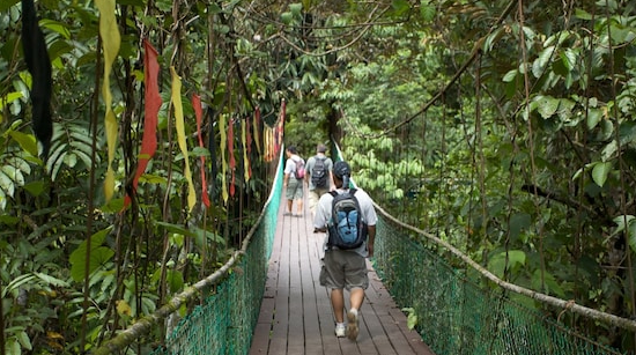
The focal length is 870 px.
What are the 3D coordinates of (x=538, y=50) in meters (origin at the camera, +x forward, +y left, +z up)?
(4.07, -1.04, 0.60)

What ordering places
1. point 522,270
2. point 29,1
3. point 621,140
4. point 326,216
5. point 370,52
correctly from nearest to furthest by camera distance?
point 29,1 < point 621,140 < point 522,270 < point 326,216 < point 370,52

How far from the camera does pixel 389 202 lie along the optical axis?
12.0 m

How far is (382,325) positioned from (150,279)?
11.5 ft

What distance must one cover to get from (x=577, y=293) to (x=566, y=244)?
64cm

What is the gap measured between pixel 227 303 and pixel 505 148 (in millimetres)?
1477

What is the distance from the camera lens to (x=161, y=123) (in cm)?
297

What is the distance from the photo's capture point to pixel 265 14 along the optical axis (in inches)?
251

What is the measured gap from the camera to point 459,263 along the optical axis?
16.5 ft

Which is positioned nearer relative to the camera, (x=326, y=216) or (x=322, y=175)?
(x=326, y=216)

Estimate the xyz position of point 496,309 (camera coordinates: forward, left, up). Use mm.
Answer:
(3777, -785, -578)

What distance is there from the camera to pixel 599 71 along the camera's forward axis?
3.39 metres

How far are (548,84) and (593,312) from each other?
3.07ft

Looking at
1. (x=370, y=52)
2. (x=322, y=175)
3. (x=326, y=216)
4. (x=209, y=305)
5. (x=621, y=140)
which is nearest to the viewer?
(x=621, y=140)

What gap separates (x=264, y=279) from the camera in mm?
7650

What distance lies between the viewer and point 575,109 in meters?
3.20

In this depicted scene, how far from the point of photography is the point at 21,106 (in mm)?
3419

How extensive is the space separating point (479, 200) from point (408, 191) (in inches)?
131

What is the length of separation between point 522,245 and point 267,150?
25.4ft

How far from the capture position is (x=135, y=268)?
2078 millimetres

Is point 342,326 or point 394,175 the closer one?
point 342,326

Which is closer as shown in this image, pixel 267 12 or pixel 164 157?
pixel 164 157

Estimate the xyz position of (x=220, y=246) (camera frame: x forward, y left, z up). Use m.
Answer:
(5.50, 0.61, -0.43)
